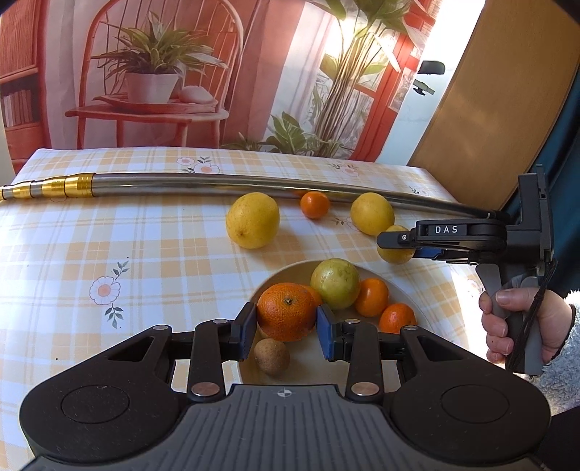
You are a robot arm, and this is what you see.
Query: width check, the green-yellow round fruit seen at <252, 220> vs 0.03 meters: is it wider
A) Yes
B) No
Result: A
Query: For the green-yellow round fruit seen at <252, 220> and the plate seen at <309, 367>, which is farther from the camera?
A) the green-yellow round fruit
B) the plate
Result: A
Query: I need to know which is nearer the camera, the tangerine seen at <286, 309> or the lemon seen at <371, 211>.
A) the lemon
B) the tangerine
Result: B
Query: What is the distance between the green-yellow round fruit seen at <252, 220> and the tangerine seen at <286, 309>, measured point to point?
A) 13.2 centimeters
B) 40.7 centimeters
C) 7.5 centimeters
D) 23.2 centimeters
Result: A
